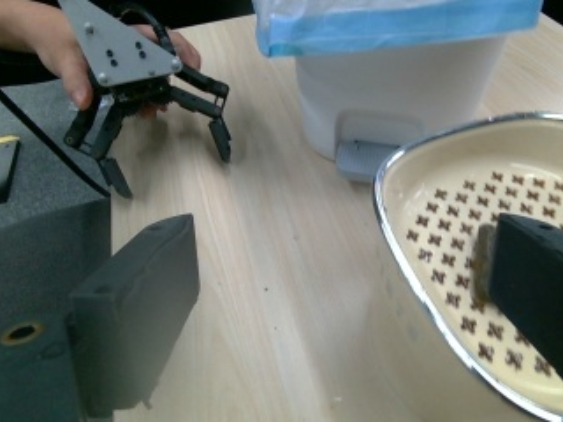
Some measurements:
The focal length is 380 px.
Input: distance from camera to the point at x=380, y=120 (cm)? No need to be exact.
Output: 31 centimetres
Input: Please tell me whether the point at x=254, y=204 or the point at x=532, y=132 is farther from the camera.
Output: the point at x=254, y=204
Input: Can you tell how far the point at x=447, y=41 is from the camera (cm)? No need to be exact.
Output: 19 centimetres
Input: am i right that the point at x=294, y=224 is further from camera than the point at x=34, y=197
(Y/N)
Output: N
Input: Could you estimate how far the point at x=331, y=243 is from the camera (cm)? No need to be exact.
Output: 32 centimetres
